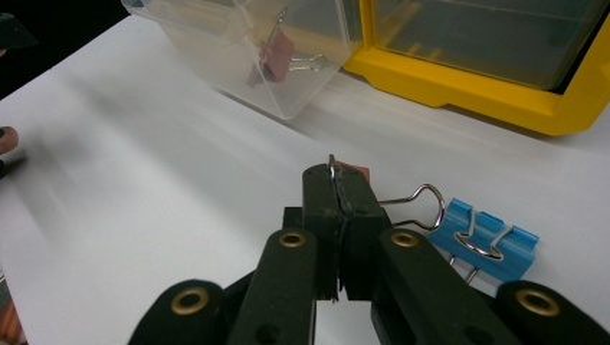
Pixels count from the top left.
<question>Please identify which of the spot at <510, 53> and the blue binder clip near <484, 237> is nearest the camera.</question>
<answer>The blue binder clip near <484, 237> is closest.</answer>
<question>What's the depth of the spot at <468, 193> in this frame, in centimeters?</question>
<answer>Somewhere near 17.2 cm.</answer>
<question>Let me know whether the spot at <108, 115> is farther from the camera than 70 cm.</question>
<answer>No</answer>
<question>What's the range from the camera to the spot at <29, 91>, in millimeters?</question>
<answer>It's 379 mm away.</answer>
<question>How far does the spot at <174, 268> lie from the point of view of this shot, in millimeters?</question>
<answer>Around 192 mm.</answer>
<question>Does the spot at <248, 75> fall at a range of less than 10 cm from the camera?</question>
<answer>No</answer>
